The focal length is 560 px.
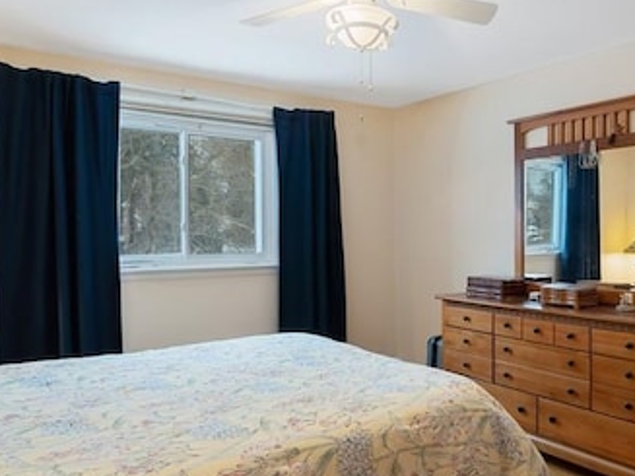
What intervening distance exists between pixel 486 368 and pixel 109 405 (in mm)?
2095

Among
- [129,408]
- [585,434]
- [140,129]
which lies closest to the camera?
[129,408]

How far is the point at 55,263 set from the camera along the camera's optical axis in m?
3.46

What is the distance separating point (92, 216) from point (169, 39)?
1142 millimetres

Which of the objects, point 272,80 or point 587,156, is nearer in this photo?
point 587,156

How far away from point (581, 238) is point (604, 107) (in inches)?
30.2

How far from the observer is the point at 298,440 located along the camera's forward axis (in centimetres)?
158

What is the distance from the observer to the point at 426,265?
4.37 m

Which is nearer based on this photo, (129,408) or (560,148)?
(129,408)

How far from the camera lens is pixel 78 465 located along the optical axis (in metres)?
1.49

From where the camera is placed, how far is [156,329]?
12.5 ft

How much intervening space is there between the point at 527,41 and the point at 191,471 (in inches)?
104

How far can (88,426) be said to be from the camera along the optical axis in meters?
1.80

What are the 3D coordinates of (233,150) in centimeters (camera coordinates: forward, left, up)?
(417, 57, 64)

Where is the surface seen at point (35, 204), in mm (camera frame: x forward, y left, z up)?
(3439, 1542, 193)

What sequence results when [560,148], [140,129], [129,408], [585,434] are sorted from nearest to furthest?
[129,408] → [585,434] → [560,148] → [140,129]

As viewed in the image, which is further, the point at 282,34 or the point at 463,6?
the point at 282,34

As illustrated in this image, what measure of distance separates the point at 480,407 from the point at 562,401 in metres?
1.18

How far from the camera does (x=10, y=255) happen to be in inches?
133

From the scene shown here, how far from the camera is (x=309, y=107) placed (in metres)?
4.29

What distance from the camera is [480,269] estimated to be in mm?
3881

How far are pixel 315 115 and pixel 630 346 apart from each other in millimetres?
2713

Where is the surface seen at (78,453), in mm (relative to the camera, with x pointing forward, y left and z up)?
(1573, 594, -550)
